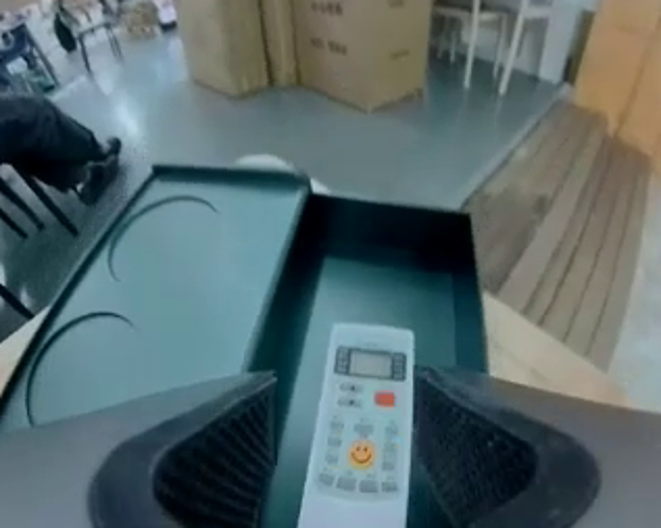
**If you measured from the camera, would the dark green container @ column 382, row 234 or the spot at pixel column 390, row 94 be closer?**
The dark green container @ column 382, row 234.

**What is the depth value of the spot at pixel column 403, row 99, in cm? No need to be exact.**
143 cm.

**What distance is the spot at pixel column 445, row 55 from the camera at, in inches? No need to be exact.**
70 in.

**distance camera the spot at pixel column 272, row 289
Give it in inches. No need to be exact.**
7 in.

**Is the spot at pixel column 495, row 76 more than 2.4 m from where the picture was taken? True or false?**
False.

